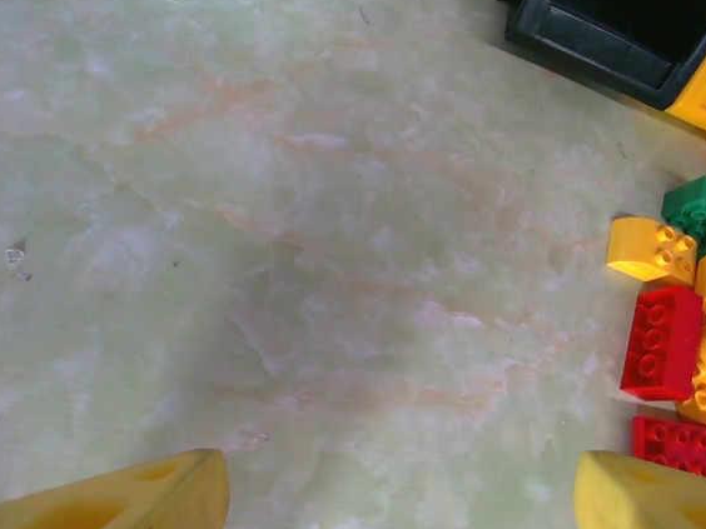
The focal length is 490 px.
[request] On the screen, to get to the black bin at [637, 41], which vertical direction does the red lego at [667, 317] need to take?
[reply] Up.
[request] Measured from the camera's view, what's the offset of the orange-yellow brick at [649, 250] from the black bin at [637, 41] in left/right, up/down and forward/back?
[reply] 0.7cm right, 12.7cm down, 0.2cm forward.
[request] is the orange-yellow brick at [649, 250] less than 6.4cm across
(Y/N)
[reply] Y.
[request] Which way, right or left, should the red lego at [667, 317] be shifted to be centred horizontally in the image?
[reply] Left.
